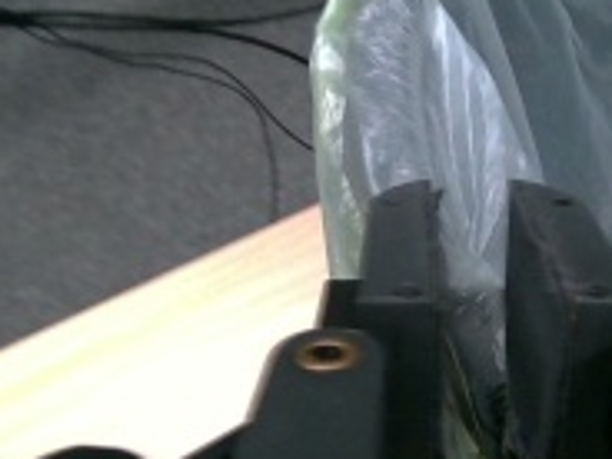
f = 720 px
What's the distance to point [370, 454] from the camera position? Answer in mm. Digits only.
58
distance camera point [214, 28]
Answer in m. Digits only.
1.443
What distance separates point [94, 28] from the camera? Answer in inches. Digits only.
59.3
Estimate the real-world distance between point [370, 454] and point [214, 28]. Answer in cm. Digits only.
145.7
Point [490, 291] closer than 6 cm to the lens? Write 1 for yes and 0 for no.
0
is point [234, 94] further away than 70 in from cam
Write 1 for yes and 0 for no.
0
